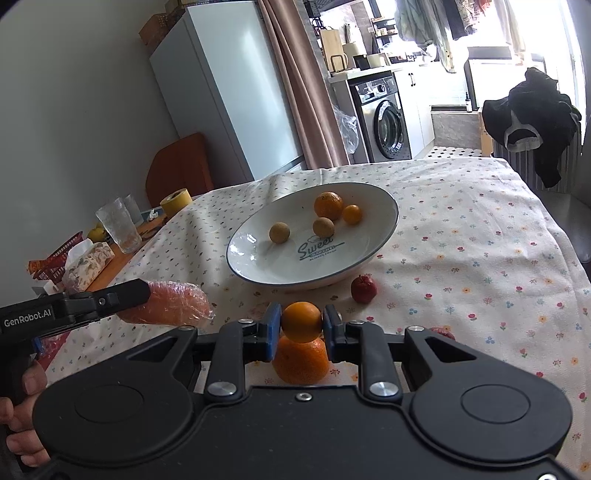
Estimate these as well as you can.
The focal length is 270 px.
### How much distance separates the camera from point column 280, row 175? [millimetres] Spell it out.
Five hundred eighty-two millimetres.

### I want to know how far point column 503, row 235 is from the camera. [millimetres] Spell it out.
Two hundred forty-three millimetres.

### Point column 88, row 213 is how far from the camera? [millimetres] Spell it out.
One thousand forty-six millimetres.

